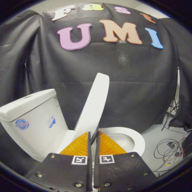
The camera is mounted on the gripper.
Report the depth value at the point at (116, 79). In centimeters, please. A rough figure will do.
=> 65cm
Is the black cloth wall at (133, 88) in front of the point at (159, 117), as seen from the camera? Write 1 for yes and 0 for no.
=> 1
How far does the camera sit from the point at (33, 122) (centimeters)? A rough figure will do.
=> 23cm
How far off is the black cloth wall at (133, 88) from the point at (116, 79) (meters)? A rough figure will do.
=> 0.16m
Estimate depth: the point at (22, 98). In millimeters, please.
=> 266mm
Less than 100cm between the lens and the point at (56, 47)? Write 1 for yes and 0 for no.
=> 1
